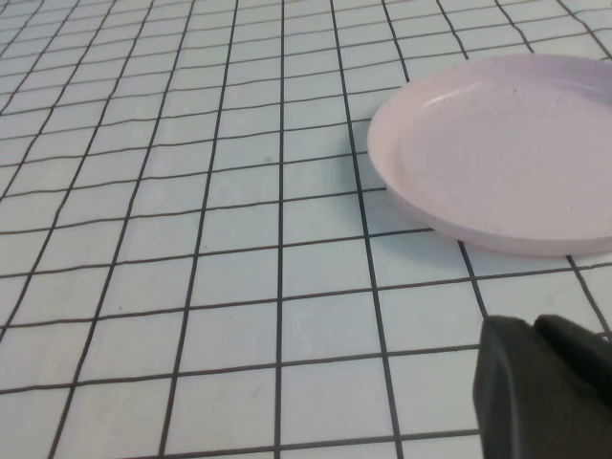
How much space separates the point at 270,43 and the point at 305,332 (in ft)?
1.07

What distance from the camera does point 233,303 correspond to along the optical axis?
29.8 cm

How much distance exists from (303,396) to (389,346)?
45 mm

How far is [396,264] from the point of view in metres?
0.30

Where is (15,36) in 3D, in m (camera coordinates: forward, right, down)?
(0.633, -0.312, -0.218)

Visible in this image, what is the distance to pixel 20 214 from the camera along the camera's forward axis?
386 millimetres

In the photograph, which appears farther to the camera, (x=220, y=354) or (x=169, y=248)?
(x=169, y=248)

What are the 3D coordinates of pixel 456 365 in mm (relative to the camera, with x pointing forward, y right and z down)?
(251, 67, 56)

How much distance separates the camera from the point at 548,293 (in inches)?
10.68

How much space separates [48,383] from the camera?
0.28 m

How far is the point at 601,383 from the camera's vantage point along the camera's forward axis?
83 mm

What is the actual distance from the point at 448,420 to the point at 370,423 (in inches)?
1.22

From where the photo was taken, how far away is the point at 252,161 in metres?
0.39

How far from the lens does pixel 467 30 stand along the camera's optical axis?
47.3 cm

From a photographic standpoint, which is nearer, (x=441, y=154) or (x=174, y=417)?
(x=174, y=417)

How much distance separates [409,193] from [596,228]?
0.317 ft

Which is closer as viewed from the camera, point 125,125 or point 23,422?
point 23,422

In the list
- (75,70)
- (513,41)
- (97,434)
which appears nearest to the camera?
(97,434)

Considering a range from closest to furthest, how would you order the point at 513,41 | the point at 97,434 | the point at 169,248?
the point at 97,434 < the point at 169,248 < the point at 513,41

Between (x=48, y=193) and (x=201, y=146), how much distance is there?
4.27 inches

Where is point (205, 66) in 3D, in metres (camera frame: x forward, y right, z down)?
(0.503, -0.084, -0.148)

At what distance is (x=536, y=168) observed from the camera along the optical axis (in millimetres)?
333

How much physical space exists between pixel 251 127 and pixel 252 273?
14.7cm
